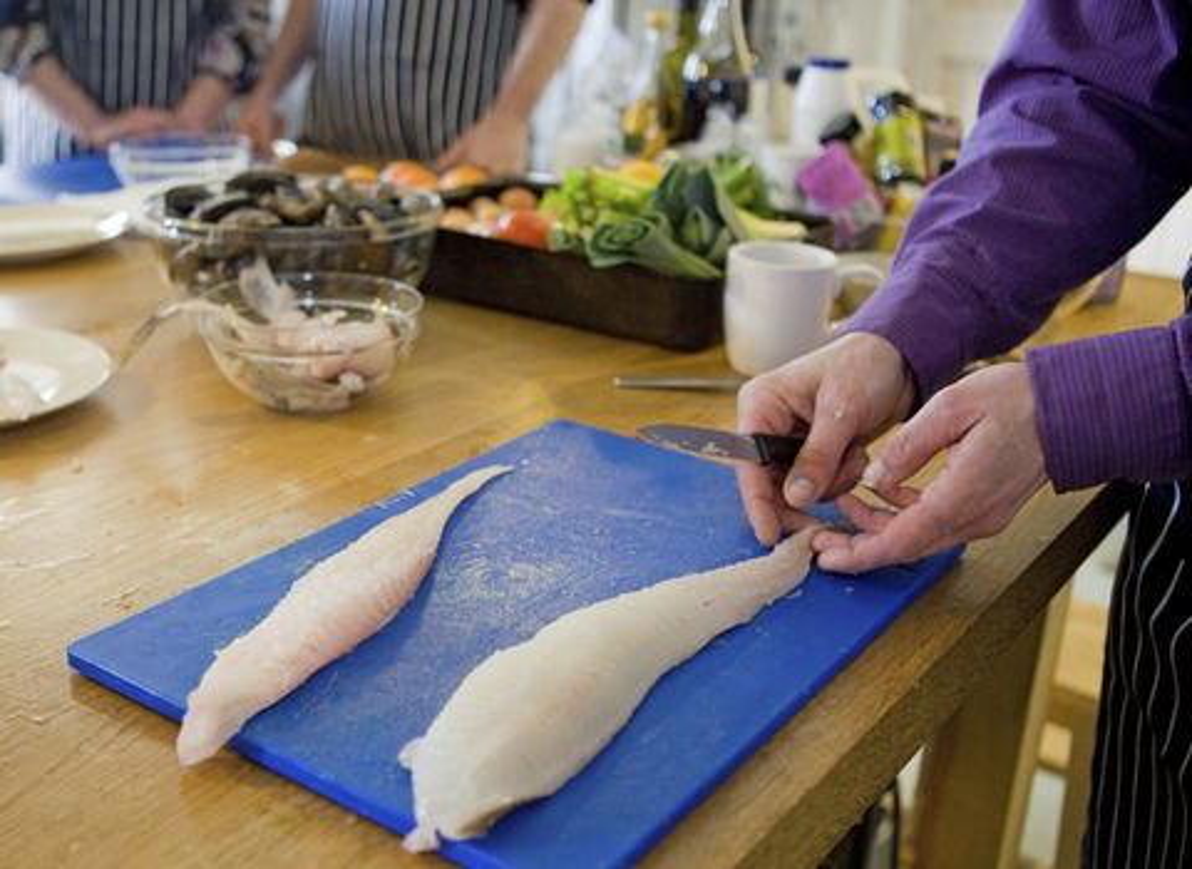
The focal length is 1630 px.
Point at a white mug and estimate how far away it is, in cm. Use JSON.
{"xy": [781, 301], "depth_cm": 134.4}
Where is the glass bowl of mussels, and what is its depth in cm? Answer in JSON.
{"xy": [289, 229], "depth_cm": 135.3}
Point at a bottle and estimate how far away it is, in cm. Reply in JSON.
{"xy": [646, 93], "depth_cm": 220.8}
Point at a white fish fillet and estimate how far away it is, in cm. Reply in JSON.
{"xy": [574, 691], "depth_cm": 92.2}
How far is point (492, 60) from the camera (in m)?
2.66
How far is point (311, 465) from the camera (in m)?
1.19
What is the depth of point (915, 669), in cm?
99.0
